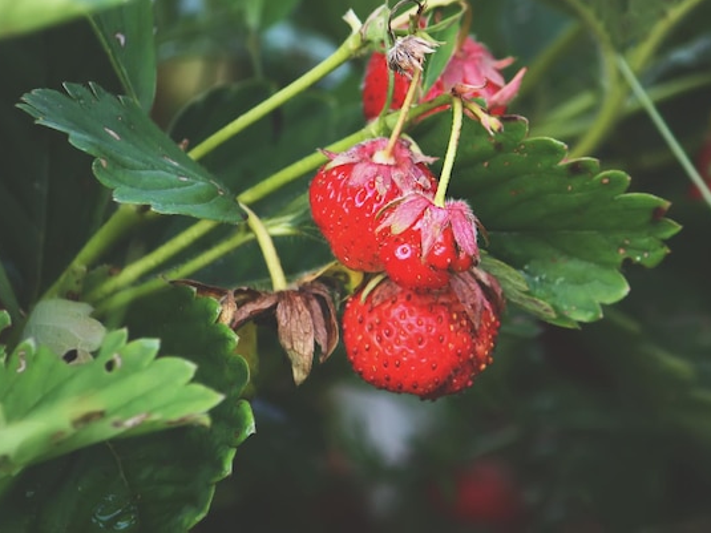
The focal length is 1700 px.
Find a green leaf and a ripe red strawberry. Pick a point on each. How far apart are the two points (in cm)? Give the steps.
Green leaf: pixel (554, 214), depth ≈ 30.0 cm
Ripe red strawberry: pixel (419, 338), depth ≈ 28.7 cm
Gap across the image ≈ 3.2 cm
Depth gap = 30.0 − 28.7 = 1.3 cm
Straight-line distance = √(gap across the image² + depth gap²) = √(3.2² + 1.3²) = 3.5 cm
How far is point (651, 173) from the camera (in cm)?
44.4
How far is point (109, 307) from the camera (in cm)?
30.2
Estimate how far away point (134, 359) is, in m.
0.256
